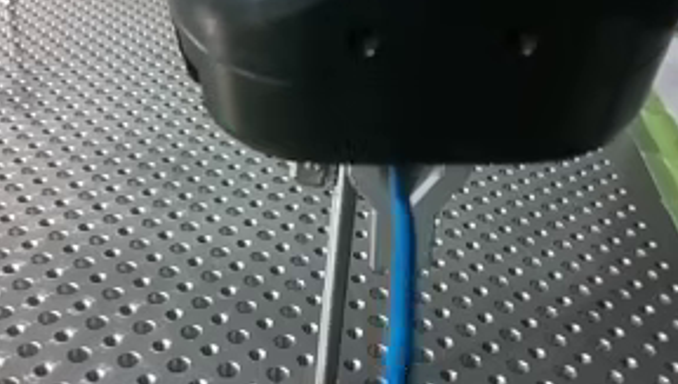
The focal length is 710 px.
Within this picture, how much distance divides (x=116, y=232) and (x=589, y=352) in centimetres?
23.5

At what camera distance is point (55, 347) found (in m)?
0.289

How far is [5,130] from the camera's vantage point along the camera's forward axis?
0.451 meters

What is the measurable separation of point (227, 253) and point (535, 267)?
15.8 cm

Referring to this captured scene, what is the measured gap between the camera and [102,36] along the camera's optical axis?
61.7 cm

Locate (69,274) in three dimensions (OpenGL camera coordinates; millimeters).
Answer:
(-124, -38, -331)

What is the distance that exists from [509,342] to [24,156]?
0.295 m

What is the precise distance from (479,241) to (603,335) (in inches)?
3.33

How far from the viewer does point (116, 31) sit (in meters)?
0.628

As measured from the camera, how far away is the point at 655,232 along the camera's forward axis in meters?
0.409

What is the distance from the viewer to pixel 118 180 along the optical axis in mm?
408

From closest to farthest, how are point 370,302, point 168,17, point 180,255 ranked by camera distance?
point 370,302
point 180,255
point 168,17

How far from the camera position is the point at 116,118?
1.569ft

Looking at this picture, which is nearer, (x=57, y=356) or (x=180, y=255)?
(x=57, y=356)

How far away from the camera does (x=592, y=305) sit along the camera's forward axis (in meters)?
0.342

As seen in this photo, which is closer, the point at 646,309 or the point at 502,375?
the point at 502,375

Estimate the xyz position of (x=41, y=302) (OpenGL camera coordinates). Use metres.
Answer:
(-0.130, -0.049, -0.314)
